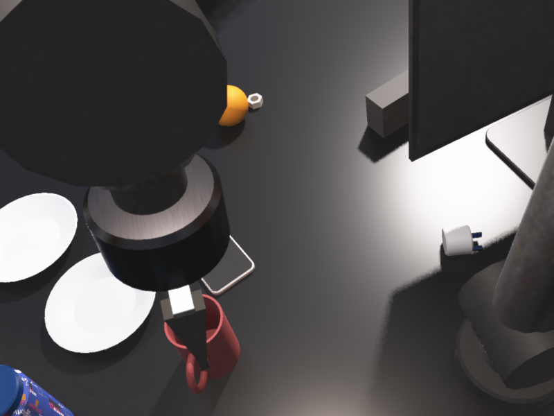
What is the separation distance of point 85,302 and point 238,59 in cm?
59.0

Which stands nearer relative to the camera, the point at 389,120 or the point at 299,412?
the point at 299,412

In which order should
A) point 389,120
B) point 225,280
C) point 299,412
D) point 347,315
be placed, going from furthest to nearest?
1. point 389,120
2. point 225,280
3. point 347,315
4. point 299,412

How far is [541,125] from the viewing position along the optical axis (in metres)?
0.961

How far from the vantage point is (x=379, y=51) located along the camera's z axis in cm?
116.2

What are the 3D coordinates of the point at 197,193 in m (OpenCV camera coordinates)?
(-0.048, -0.008, 0.355)

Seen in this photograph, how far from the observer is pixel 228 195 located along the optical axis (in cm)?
99.8

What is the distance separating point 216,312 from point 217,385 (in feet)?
0.322

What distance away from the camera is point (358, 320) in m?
0.817

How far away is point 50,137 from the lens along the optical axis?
9.74 inches

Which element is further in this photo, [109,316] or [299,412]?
[109,316]

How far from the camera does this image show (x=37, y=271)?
3.079 feet

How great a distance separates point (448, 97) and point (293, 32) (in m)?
0.587

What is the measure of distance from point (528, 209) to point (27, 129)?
1.419ft

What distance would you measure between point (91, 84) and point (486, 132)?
0.853 metres

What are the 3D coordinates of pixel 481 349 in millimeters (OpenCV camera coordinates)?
(248, 172, 720)

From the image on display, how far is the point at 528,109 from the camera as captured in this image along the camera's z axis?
3.240ft

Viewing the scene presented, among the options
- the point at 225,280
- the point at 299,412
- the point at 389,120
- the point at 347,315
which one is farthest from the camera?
the point at 389,120

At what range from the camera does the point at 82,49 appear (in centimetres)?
22.2

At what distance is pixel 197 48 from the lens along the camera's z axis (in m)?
0.236

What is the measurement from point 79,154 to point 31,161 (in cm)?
2.0

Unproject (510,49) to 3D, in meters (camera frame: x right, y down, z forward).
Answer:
(0.286, -0.194, 0.728)

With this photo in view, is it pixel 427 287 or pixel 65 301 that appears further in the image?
pixel 65 301
